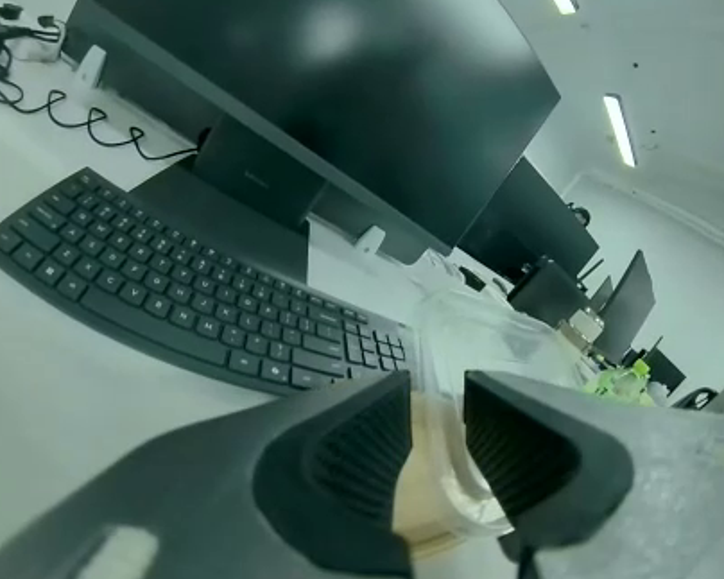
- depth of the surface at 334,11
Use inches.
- The surface at 334,11 sits about 7.2in away.
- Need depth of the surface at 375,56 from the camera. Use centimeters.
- About 21.4cm from the camera.
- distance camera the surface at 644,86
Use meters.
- About 1.180m.
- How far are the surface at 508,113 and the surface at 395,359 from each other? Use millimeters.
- Around 340mm, point to point.
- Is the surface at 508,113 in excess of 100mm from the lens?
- yes
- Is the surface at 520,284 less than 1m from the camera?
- yes
